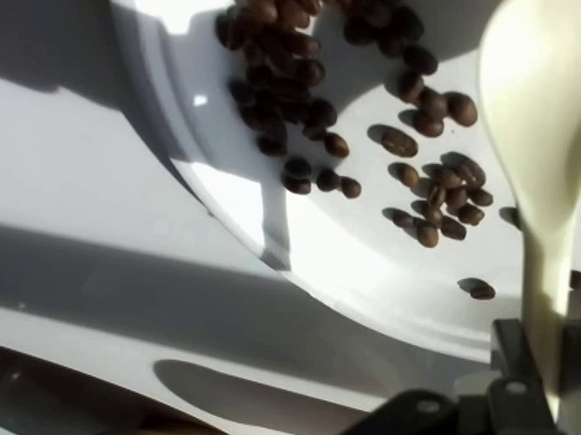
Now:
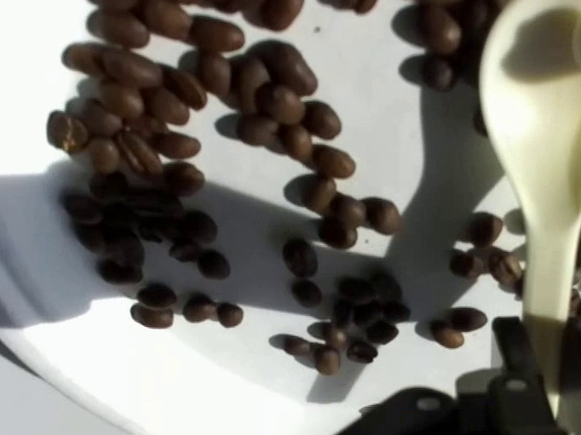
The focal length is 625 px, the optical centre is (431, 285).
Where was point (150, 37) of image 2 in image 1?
out of view
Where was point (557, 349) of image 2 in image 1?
on the gripper
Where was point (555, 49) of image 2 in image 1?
out of view
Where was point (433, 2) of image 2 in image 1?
out of view
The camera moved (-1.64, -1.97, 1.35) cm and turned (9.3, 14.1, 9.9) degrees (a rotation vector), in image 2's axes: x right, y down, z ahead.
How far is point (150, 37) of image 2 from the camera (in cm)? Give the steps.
Same point in image 1: out of view, so can't triangulate
Depth by eye ≈ 13.0 cm
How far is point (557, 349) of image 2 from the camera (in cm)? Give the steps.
Same point in image 1: it moves with the camera, so can't triangulate
Depth by eye ≈ 16.2 cm
